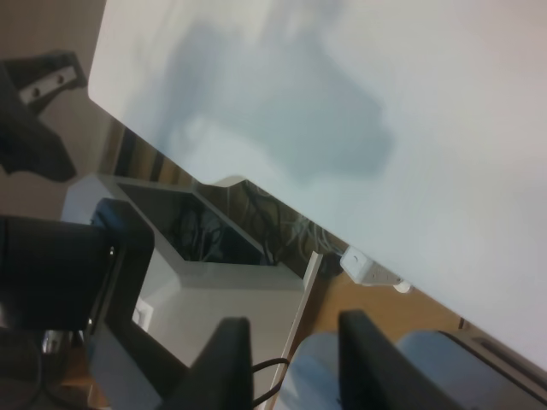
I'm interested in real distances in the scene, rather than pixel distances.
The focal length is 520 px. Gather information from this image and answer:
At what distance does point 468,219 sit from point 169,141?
1.073ft

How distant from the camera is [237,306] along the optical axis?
1238mm

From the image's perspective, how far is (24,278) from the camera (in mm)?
355

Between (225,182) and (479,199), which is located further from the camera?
(225,182)

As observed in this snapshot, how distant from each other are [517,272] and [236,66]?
0.943 feet

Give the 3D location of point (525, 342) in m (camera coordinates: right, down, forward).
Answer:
(0.104, 0.057, 0.219)

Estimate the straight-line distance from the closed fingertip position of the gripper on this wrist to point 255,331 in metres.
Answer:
1.244

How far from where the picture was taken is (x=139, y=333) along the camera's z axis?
39.3cm

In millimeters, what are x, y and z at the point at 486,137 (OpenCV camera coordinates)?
(100, -33, 248)

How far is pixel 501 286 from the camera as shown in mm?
231

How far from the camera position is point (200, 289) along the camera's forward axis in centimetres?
113.4

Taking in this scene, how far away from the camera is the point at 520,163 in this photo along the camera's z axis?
0.234m

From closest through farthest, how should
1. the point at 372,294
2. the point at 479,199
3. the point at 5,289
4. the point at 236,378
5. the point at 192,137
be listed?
the point at 236,378 < the point at 479,199 < the point at 5,289 < the point at 192,137 < the point at 372,294

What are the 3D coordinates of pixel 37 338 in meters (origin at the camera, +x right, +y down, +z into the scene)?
(-0.192, 0.107, 0.424)

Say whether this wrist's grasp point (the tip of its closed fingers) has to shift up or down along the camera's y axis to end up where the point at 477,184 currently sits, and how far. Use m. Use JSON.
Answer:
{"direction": "up", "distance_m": 0.040}

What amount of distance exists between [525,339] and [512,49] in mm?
131

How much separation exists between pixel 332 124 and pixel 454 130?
0.302ft

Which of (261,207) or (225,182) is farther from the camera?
(261,207)

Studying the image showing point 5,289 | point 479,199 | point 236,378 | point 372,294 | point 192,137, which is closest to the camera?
point 236,378

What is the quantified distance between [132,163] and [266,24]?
5.419ft

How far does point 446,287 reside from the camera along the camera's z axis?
0.252 m

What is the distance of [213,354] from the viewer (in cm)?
9.7

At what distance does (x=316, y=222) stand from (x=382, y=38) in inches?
4.70

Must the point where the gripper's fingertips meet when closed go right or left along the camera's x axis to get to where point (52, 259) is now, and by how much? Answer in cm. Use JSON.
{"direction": "left", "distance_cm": 15.8}

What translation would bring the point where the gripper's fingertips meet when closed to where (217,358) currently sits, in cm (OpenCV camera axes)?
(-1.3, -0.2, -2.5)

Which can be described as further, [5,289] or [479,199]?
[5,289]

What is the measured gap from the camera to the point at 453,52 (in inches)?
10.62
